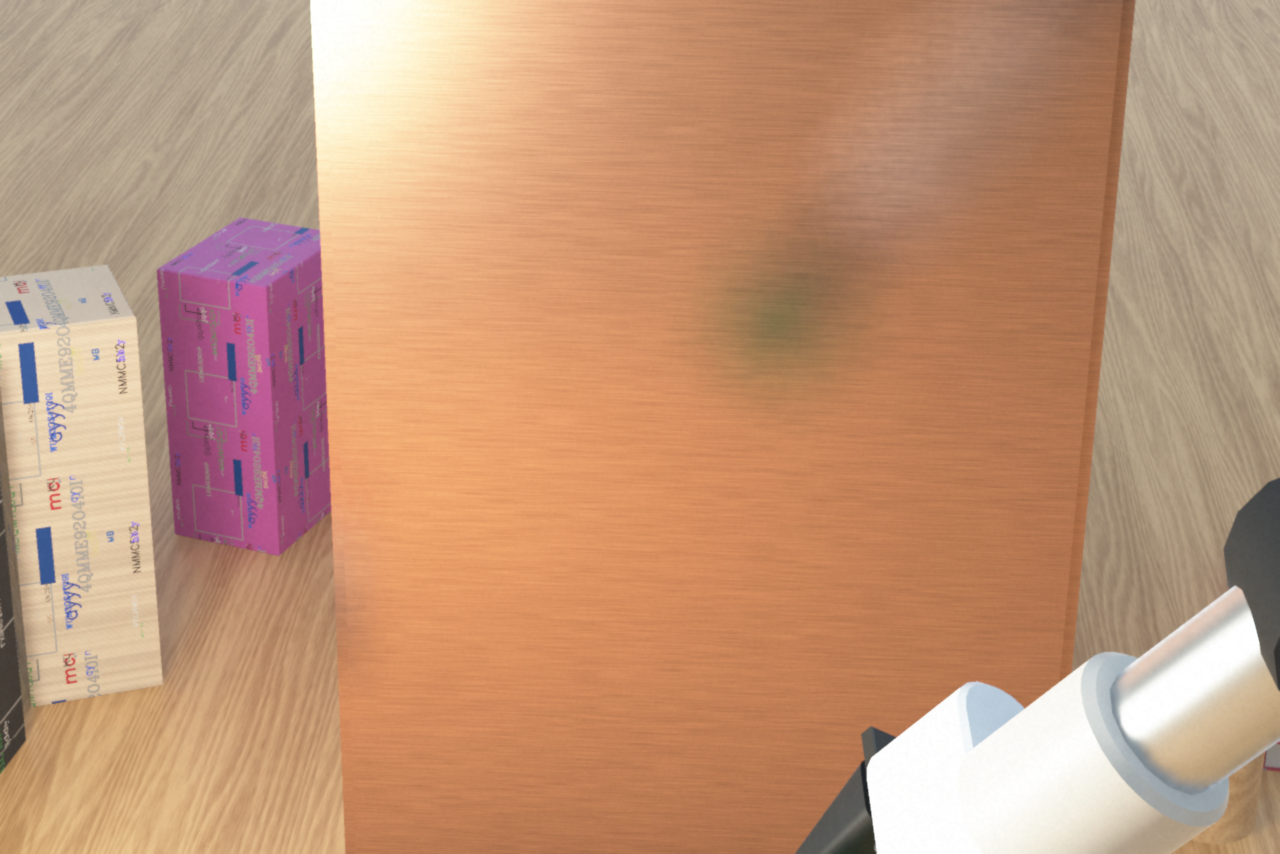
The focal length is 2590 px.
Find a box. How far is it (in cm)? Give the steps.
Position in the image: (76, 487)
Edges: (58, 270), (89, 697)
Apparent size = √((89 - 58)² + (697 - 270)²) = 428 px
Physical size ≈ 21.7 cm
Distance = focal length · physical size / apparent size = 2590 · 21.7 / 428 = 131.3 cm
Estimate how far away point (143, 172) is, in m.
2.06
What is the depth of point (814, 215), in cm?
103.6
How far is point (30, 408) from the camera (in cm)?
124.4
